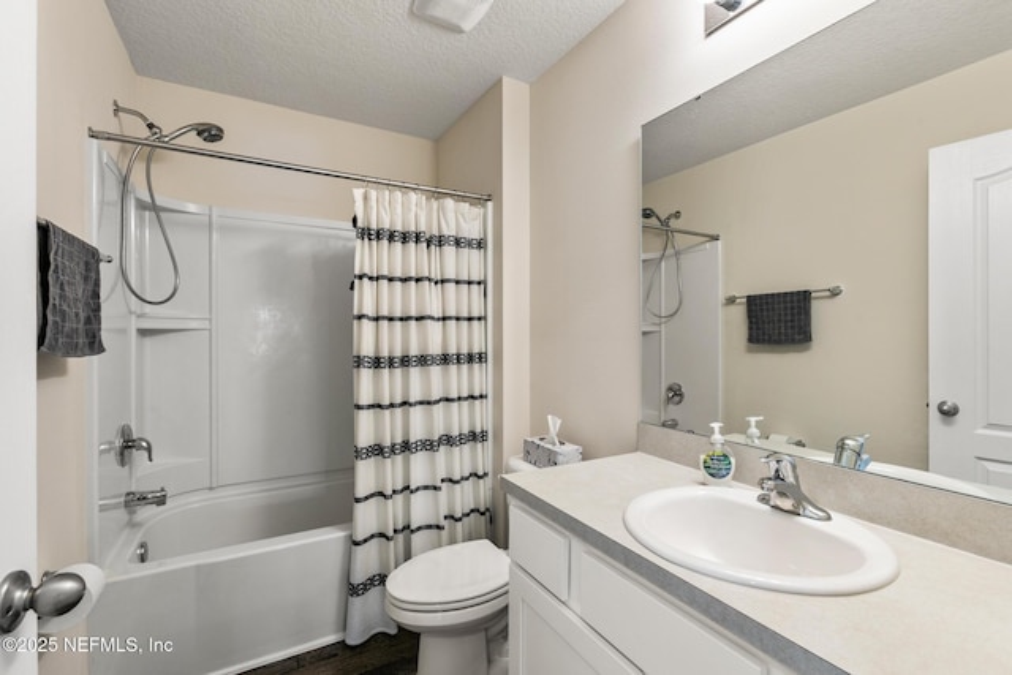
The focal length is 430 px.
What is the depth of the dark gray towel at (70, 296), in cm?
102.6
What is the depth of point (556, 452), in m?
1.777
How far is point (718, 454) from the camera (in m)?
1.124
